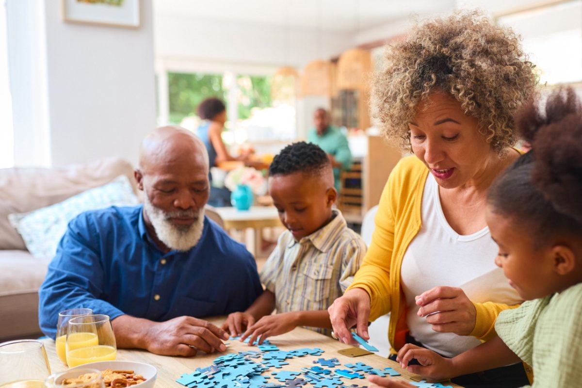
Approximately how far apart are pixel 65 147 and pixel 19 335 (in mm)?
1560

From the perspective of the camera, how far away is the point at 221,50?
980 centimetres

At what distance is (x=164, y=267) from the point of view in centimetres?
179

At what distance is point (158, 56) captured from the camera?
30.4 ft

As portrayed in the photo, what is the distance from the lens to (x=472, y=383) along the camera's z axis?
1.39m

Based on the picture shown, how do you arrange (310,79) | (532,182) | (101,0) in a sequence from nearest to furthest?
(532,182)
(101,0)
(310,79)

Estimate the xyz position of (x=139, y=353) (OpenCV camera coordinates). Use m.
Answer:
(-0.39, 0.41, 1.45)

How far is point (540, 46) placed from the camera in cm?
619

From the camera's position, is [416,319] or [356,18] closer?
[416,319]

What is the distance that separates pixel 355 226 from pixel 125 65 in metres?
4.82

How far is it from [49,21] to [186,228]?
2604 mm

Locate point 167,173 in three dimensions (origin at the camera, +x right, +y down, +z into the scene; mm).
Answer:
(-393, -66, 1783)

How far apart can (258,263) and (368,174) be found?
5.10 ft

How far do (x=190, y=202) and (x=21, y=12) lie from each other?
9.33 feet

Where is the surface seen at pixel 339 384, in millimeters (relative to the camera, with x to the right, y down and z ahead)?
(100, 395, 1160)

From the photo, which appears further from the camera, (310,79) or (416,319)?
(310,79)

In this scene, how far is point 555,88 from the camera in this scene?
0.94 meters

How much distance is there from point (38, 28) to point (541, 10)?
4.92 m

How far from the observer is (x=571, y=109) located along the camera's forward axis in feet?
2.81

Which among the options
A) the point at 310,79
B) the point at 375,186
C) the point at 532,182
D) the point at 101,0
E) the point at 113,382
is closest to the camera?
the point at 532,182

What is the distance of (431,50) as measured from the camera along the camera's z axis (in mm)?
1361

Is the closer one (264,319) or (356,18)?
(264,319)

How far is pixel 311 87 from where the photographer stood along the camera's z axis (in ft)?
27.8
